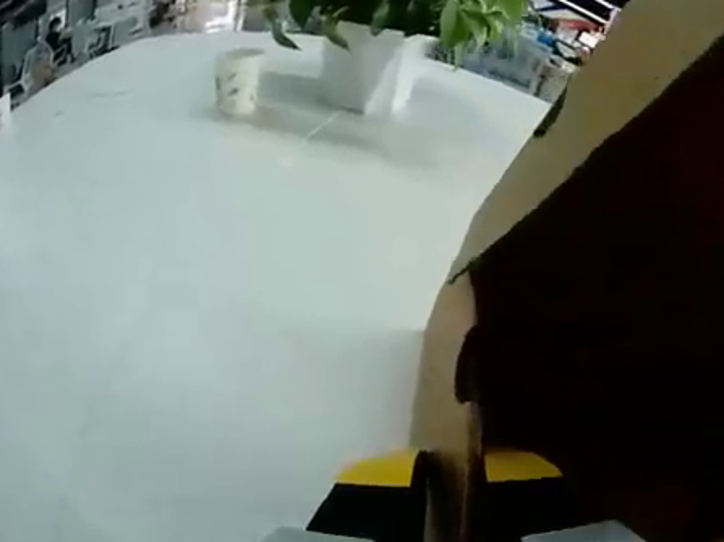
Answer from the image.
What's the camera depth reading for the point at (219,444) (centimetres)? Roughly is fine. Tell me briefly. About 15 cm.
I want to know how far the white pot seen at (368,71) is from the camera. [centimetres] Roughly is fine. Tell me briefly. The depth is 40 cm.
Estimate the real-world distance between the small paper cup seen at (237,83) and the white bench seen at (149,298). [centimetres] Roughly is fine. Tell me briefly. Just about 29 cm.
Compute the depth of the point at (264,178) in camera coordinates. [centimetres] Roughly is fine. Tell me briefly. Approximately 31 cm.
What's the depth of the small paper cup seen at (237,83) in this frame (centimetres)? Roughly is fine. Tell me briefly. The small paper cup seen at (237,83) sits about 36 cm away.
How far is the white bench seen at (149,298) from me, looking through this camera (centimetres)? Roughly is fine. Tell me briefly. 20 cm or so.
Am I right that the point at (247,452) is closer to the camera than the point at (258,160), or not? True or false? true
